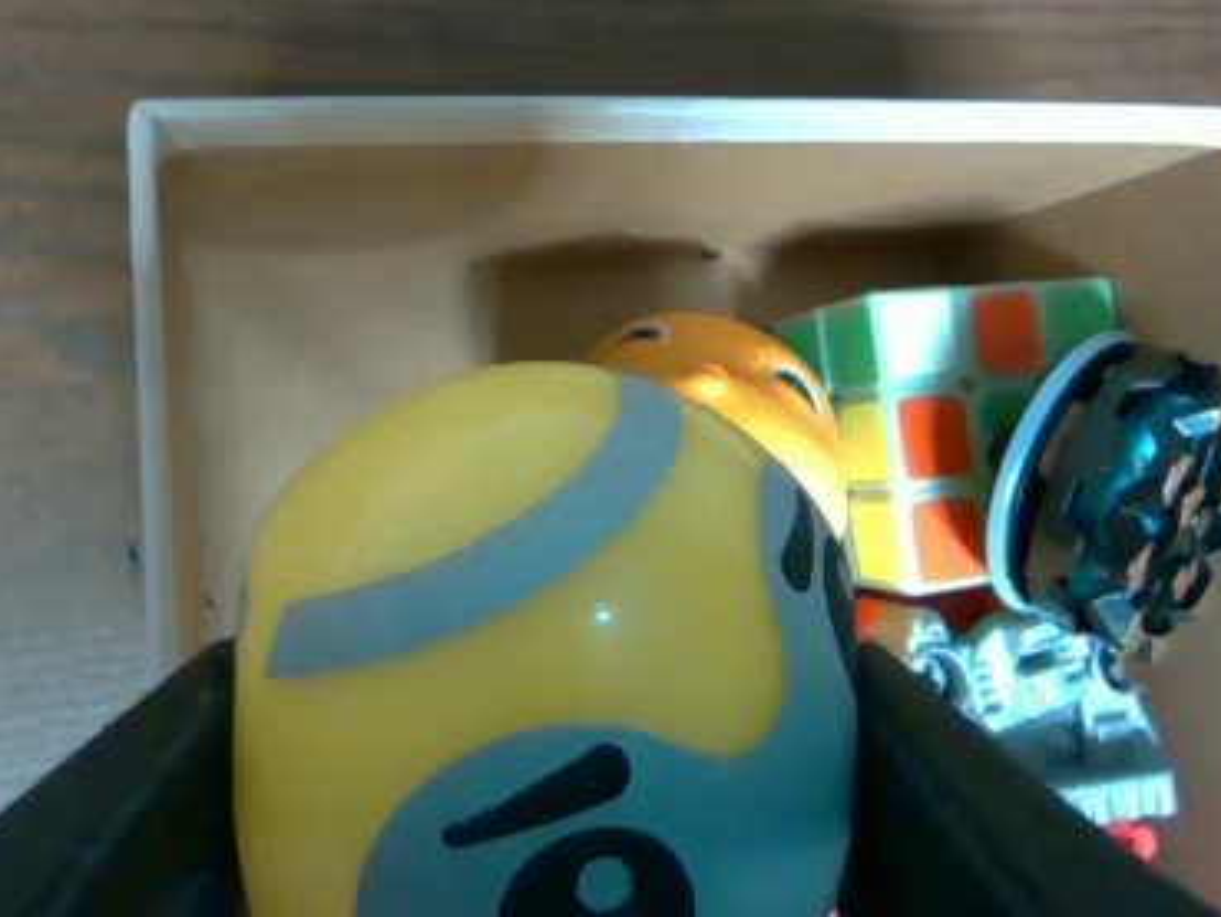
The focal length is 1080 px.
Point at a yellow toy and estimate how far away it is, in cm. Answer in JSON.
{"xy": [550, 633], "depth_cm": 7.5}
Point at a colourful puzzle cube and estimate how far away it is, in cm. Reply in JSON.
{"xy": [931, 355], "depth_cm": 20.5}
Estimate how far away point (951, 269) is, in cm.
26.6
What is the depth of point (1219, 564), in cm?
19.3
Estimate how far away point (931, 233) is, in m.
0.262
